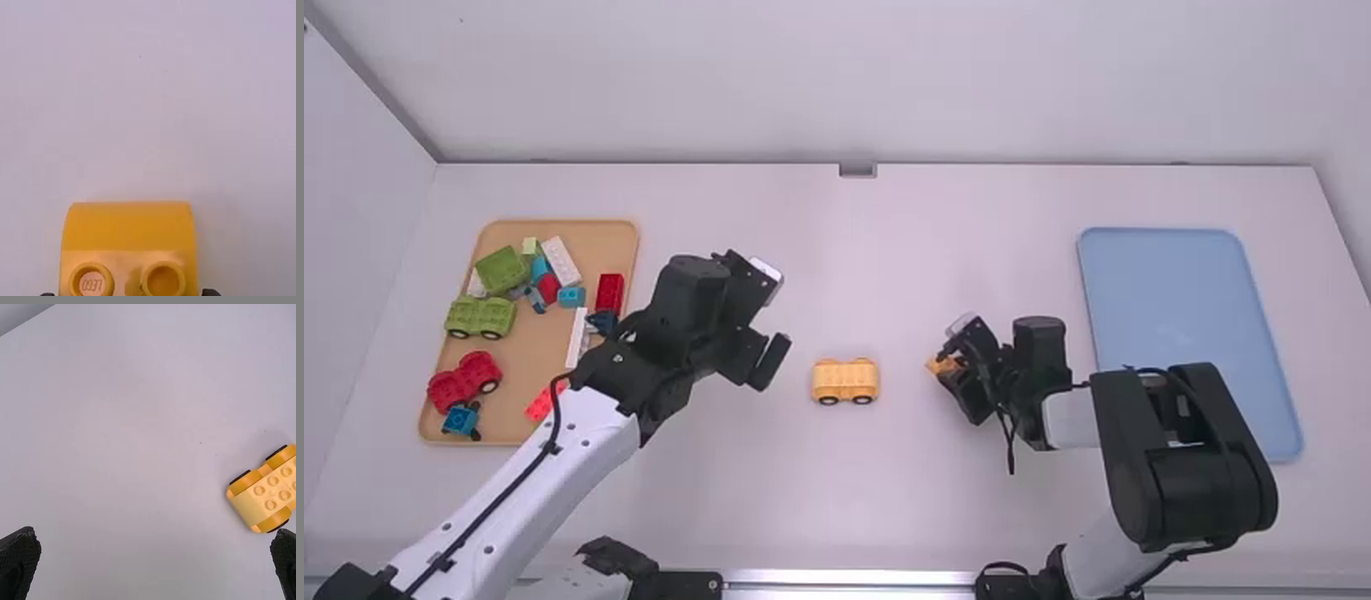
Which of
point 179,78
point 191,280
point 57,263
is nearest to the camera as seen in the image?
point 191,280

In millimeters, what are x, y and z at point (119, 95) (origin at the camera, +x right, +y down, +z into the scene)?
(-9, -17, 131)

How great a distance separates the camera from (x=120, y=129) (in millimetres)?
126

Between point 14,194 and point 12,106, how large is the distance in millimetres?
30

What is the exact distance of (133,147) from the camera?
0.407ft

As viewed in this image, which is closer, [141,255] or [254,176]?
[141,255]

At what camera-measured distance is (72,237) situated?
93mm

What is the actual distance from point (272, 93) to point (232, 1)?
3.8 centimetres

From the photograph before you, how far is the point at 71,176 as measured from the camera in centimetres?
12.1

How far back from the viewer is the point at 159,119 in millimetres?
127

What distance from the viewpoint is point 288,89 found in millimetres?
131

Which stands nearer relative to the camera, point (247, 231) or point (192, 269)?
point (192, 269)

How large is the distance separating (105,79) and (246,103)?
0.150 feet

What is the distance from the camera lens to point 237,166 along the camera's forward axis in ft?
0.397

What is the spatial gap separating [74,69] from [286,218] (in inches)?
3.20

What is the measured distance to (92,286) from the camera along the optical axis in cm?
8.7

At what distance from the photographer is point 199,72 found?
0.439ft

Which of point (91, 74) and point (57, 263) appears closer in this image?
point (57, 263)

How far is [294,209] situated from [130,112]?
5.7cm

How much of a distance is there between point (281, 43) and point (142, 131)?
5.6 centimetres

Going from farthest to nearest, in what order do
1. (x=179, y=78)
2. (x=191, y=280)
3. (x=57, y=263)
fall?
(x=179, y=78)
(x=57, y=263)
(x=191, y=280)

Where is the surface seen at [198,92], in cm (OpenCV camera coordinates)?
(1.6, -1.8, 13.1)

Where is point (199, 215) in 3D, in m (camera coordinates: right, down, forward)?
(0.015, 0.019, 0.116)
